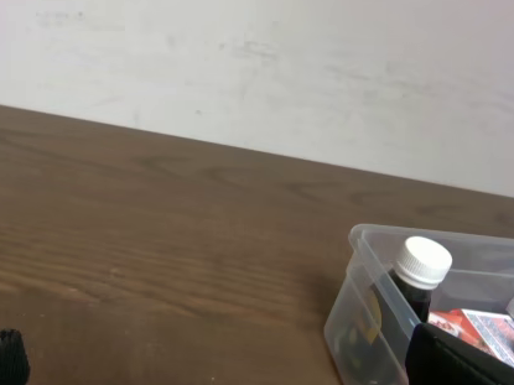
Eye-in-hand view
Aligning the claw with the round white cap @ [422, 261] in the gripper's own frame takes 13.5 centimetres right and 6.9 centimetres down.
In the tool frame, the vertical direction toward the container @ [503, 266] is down.
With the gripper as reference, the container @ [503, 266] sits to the right.
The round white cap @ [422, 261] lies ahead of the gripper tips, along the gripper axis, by 13.8 centimetres.
